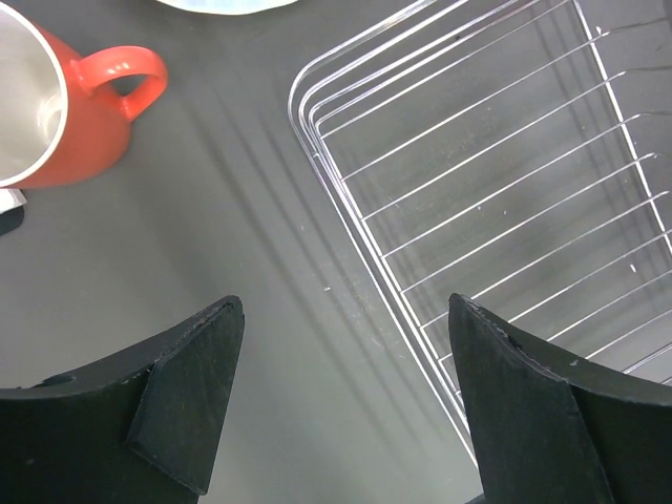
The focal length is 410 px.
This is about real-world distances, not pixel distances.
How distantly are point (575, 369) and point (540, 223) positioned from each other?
0.263 metres

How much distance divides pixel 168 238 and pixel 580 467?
0.922 ft

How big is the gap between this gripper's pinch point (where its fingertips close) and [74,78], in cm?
16.0

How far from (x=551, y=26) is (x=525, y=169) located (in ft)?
0.336

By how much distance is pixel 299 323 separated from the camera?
0.310 meters

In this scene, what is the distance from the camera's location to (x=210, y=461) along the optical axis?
0.115 m

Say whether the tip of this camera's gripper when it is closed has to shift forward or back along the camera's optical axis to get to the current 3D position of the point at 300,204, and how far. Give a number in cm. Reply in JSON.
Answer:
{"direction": "forward", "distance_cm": 14.7}

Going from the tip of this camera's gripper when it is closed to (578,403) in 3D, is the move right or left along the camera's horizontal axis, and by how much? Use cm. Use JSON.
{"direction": "right", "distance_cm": 3.6}

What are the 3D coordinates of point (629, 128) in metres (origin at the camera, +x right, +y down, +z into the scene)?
(0.221, -0.095, 0.311)

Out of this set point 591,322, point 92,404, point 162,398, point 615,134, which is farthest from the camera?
point 591,322

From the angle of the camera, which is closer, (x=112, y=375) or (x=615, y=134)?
(x=112, y=375)

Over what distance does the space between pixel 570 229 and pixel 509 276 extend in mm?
60

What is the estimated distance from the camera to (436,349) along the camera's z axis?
325 mm

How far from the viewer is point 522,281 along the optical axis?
323mm

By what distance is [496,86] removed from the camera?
0.296m

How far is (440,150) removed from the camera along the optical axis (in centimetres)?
29.9

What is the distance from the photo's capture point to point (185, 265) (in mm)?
295

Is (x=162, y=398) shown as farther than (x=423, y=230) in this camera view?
No

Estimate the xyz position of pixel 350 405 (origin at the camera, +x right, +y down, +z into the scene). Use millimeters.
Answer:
(7, 122, 326)

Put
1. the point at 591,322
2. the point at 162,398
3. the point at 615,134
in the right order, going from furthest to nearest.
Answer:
the point at 591,322 → the point at 615,134 → the point at 162,398

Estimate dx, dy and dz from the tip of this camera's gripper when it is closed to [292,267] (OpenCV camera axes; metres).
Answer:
(-0.037, -0.008, 0.154)

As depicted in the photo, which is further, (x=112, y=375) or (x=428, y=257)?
(x=428, y=257)

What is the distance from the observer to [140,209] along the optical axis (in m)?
0.285

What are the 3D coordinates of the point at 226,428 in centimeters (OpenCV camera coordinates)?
(-9.0, 13.8, 31.9)

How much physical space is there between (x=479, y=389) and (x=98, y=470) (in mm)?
90

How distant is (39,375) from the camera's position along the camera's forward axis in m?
0.298

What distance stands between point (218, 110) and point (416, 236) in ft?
0.546
